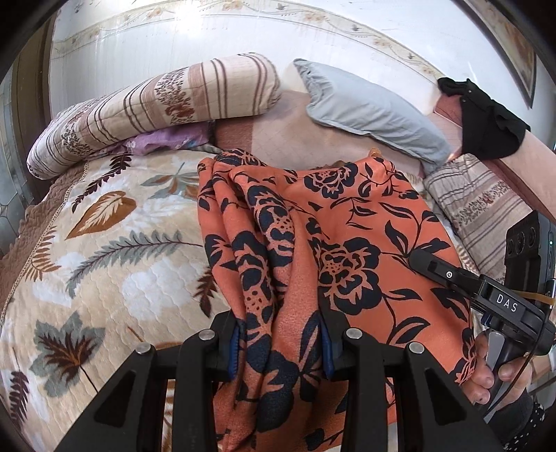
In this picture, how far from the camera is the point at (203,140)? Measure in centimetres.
Looks like 49.2 cm.
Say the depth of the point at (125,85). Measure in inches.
I'd estimate 20.3 in.
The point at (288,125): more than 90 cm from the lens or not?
Nope
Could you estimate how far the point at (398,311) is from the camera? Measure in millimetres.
121 mm, roughly.
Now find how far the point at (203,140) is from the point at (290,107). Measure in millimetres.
Somewhere around 258 mm.
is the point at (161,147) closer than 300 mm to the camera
Nope
